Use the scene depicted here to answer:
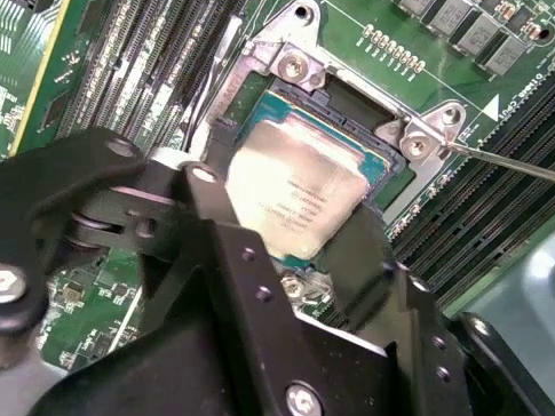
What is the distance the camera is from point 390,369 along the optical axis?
0.293ft

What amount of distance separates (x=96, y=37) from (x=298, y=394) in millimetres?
115

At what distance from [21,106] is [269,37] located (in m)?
0.08

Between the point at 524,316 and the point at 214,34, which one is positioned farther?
the point at 524,316

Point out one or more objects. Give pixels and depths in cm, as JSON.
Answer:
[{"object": "cpu", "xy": [296, 188], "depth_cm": 14.7}, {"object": "socket", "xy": [345, 120], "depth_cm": 14.4}]

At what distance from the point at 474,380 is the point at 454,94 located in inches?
3.30

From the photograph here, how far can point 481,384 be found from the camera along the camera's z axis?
0.341 feet

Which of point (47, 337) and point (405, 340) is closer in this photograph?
point (405, 340)

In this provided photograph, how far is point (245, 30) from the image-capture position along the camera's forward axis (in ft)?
0.43

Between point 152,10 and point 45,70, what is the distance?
0.124 feet

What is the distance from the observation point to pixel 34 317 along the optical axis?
0.06 metres

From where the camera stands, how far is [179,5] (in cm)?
12.7

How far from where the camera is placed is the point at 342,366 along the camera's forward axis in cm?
8.3

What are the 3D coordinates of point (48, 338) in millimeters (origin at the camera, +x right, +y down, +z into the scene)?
(-104, 60, 200)

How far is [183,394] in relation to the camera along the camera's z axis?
6.1 cm

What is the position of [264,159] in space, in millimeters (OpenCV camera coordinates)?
(-4, -15, 142)

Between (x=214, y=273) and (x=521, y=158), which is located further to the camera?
(x=521, y=158)

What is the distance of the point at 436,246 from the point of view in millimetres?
171
